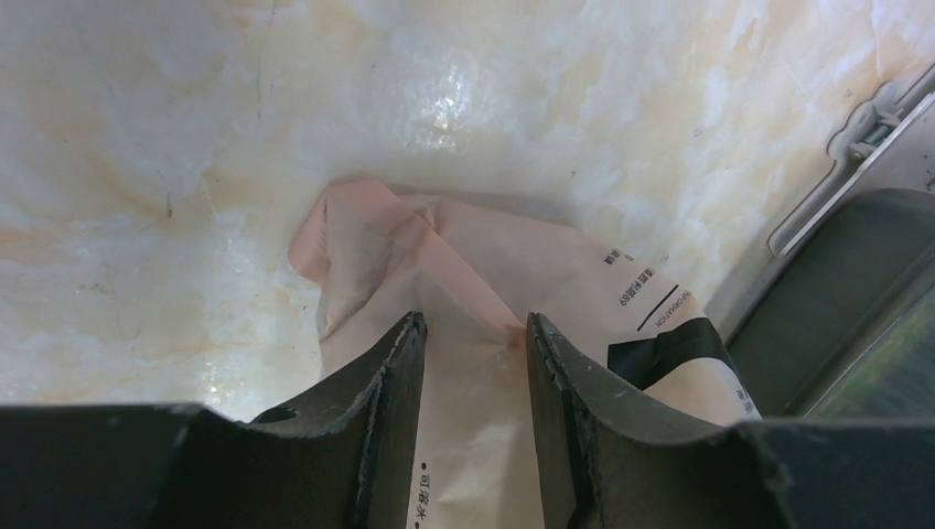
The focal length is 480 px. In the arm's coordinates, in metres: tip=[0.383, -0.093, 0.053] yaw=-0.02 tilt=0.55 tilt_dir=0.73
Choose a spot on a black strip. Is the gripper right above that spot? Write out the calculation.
Black strip: pixel (641, 330)
Going straight down, the gripper lands at: (475, 326)
Gap right in the image ~ 0.060 m
Gap up in the image ~ -0.013 m
Image right, in the arm's axes = (cos(yaw), sin(yaw)) = (cos(-0.02), sin(-0.02)) = (1.000, -0.020)
Image up, in the arm's axes = (-sin(yaw), cos(yaw)) = (0.020, 1.000)
Move = gap right * image right + gap up * image up = 0.060 * (1.000, -0.020) + (-0.013) * (0.020, 1.000) = (0.060, -0.014) m
Goal = tip + move = (0.383, -0.093) + (0.060, -0.014) = (0.443, -0.107) m
Distance to move = sqrt(0.060**2 + (-0.014)**2) = 0.062 m
Lined up (within 0.02 m)? 0.062 >= 0.02, so no
